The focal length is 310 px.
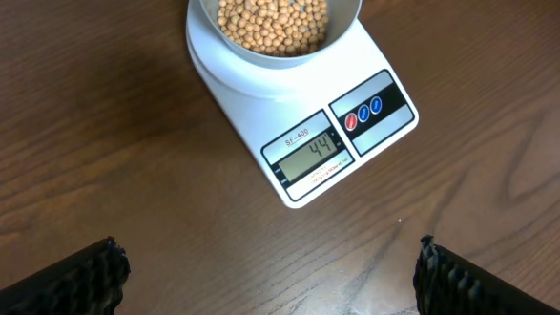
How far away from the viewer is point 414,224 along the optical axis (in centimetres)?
29.3

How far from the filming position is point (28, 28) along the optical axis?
0.273m

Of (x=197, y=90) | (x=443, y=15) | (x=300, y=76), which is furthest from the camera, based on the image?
(x=443, y=15)

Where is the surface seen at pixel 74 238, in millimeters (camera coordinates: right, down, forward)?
(-172, 67, 255)

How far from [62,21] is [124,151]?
13.7 cm

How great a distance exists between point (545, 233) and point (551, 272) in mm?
37

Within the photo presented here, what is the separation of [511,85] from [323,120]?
0.711 ft

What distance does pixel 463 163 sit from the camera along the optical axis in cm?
30.8

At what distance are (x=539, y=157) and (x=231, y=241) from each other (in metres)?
0.320

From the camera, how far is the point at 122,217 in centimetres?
26.2

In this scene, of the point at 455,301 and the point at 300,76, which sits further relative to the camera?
the point at 300,76

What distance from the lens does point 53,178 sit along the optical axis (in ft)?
0.849

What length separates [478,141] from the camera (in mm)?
313

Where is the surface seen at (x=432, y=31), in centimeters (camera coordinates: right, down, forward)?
(16.0, -13.3, 32.4)

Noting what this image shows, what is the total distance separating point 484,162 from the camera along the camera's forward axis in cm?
31.1

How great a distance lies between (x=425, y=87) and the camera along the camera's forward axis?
0.314 m

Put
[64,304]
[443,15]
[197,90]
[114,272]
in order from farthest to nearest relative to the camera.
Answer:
[443,15], [197,90], [114,272], [64,304]

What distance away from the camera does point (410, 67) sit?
12.40 inches

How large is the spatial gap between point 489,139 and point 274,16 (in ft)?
0.809

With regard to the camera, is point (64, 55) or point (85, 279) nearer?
point (85, 279)

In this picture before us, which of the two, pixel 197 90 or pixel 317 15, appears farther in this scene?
pixel 197 90

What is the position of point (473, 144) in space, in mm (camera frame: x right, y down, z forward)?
(194, -13, 312)

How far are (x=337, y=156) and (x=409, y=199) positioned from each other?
3.36 inches
